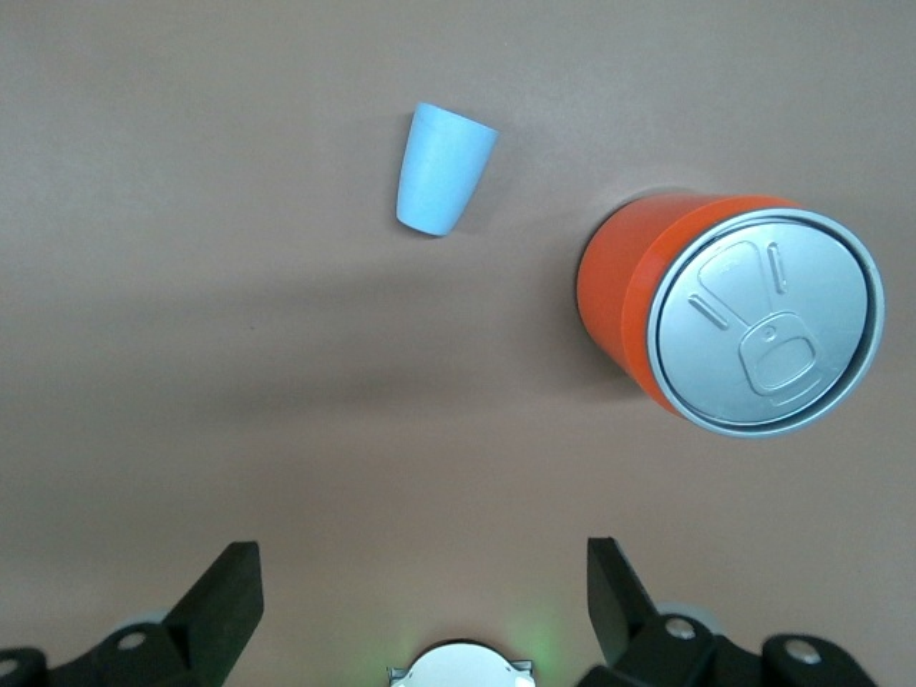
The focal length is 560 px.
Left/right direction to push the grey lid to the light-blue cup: left.
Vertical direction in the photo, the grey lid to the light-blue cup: up.
